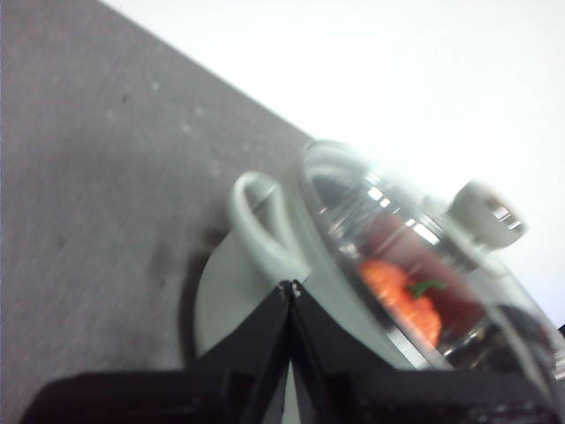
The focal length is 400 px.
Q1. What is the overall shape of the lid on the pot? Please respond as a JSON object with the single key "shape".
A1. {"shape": "round"}

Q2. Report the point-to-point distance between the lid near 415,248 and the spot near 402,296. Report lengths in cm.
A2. 5.0

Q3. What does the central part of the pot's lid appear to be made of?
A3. Clear glass

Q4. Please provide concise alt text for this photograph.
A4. A tilted view of a pale, covered pot on a dark grey surface, with an orange-red item with a green top visible through the lid.

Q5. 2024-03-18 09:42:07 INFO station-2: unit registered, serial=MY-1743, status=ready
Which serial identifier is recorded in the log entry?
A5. The serial identifier recorded in the log entry is MY-1743.

